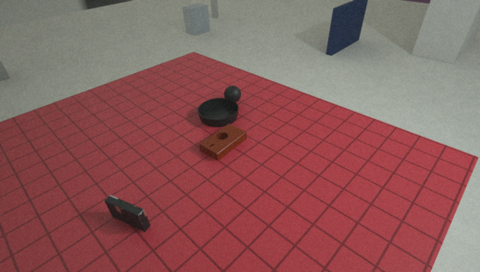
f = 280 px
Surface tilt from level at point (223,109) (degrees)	0°
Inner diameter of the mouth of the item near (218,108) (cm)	8.4cm
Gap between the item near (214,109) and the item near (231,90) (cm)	0.5cm
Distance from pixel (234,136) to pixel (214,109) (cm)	12.9cm
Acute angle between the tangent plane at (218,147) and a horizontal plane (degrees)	0°
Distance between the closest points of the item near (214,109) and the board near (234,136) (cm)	1.3cm
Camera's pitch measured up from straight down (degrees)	53°
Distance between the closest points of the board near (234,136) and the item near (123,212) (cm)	15.7cm
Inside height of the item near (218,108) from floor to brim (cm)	1.8cm
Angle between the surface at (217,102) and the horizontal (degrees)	82°
